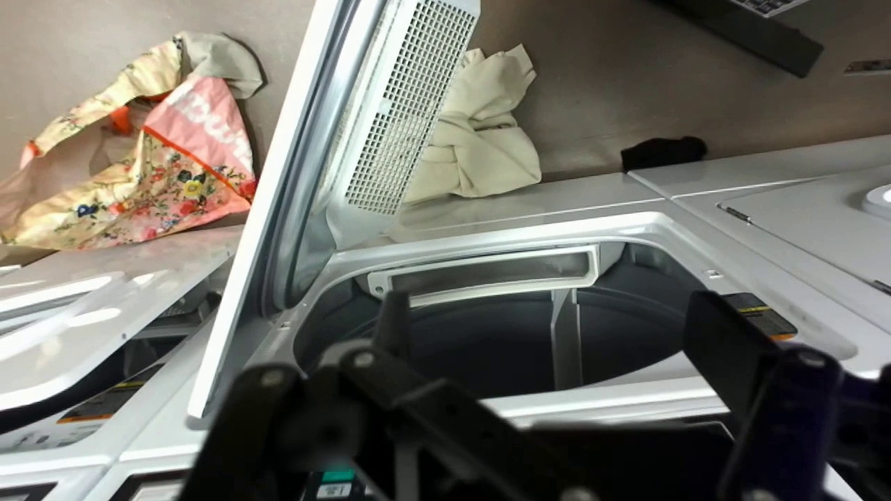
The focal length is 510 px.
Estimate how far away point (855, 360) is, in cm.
42.7
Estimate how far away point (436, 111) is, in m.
0.78
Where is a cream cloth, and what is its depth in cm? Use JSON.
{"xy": [486, 153], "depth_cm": 113.3}
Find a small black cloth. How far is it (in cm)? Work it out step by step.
Location: (665, 153)
Opposite edges: (621, 158), (705, 145)
Apparent span = √((705 - 621)² + (158 - 145)²) = 85 px
True span ≈ 18.9 cm
Depth = focal length · true span / apparent span = 510 · 18.9 / 85 = 113.4 cm
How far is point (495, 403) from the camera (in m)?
0.45
